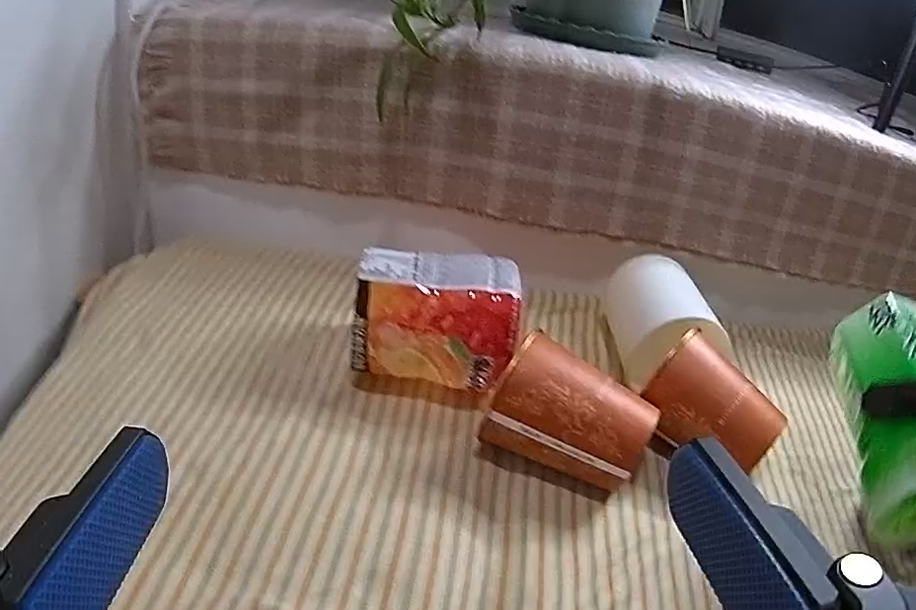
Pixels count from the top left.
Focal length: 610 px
Question: In a mirror-image copy of the picture, is the white cup located at column 665, row 302 farther right than the red-orange juice cup located at column 437, row 329?
Answer: no

Question: Would a small pan to the right move the white cup located at column 665, row 302 closer to the edge of the picture?
Answer: no

